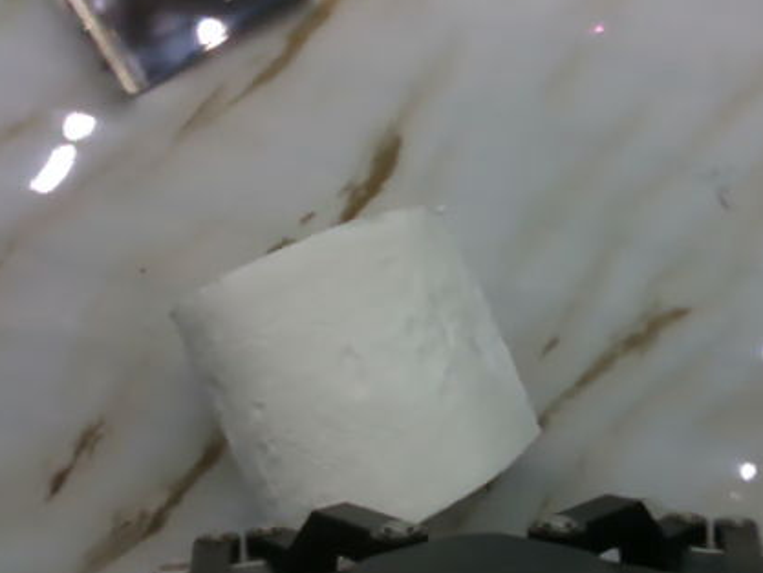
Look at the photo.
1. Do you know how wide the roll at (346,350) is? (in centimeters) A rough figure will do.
~11 cm
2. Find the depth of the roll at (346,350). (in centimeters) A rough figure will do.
~29 cm
